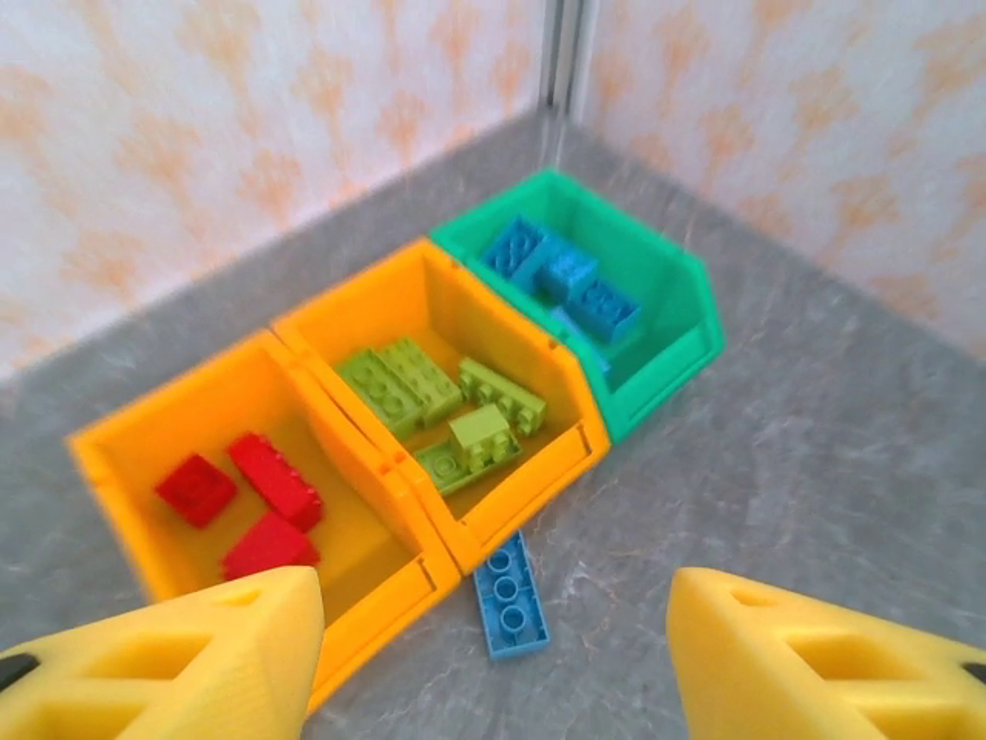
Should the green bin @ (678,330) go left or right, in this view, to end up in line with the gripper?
left

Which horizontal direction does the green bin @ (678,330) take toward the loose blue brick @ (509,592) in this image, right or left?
left

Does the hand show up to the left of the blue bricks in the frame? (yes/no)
yes

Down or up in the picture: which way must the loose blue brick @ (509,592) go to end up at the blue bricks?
up

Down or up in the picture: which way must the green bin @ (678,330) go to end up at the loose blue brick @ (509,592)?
down

